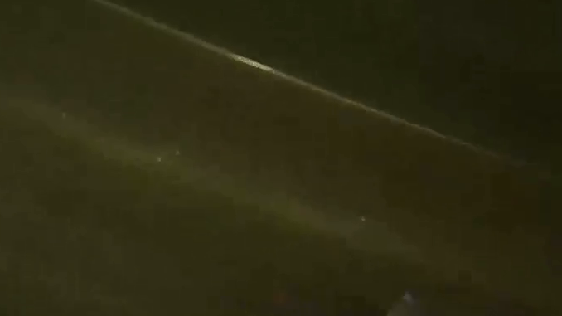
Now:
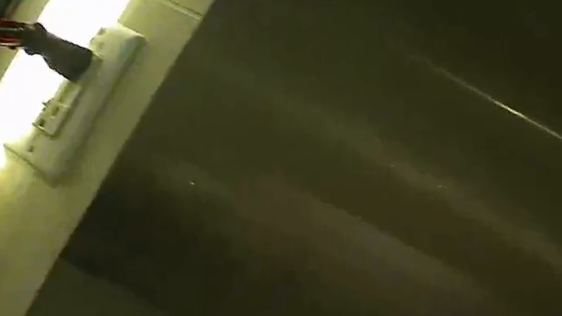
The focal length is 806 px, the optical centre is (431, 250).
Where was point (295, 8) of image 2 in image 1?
out of view
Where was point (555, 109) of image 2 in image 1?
out of view
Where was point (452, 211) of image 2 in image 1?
[0, 166]
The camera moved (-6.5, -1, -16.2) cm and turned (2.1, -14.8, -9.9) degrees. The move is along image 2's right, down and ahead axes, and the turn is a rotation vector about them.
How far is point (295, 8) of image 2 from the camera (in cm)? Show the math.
In image 1: out of view, so can't triangulate
Depth ≈ 42.4 cm
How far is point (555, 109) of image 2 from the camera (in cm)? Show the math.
In image 1: out of view, so can't triangulate
Depth ≈ 40.0 cm
